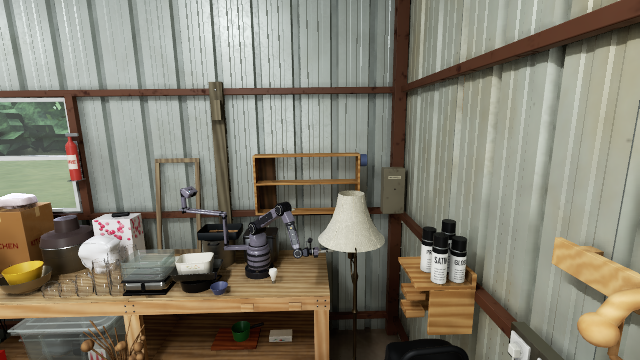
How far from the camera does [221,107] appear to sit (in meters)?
2.37

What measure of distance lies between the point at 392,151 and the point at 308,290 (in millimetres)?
1272

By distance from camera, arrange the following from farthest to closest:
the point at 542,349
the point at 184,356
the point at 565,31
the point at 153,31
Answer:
the point at 153,31
the point at 184,356
the point at 542,349
the point at 565,31

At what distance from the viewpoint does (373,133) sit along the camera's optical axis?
256.7 cm

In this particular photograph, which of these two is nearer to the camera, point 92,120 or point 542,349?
point 542,349

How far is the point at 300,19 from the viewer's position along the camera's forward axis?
7.753ft

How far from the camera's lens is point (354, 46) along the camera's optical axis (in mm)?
2411

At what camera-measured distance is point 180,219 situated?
2.64 metres

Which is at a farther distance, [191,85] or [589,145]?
[191,85]

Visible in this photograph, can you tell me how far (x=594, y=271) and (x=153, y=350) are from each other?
2617mm

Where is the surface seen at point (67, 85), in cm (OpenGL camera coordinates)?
(-201.0, 75.2, -243.8)

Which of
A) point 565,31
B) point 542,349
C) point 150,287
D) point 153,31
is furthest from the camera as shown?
point 153,31

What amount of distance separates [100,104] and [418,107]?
2468 mm

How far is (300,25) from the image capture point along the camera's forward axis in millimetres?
2371

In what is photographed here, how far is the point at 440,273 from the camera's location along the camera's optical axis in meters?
1.34

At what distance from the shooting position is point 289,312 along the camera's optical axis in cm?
266.7

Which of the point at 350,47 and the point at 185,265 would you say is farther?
the point at 350,47

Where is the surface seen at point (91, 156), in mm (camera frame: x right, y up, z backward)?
(-1878, 193, -2517)

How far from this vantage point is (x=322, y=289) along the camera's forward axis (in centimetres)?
197.8

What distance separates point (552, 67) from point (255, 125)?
1.99m

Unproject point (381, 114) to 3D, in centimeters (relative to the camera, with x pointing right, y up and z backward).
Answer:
(50.5, 53.8, -251.6)

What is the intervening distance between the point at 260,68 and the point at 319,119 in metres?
0.62

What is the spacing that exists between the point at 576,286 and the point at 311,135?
6.430ft
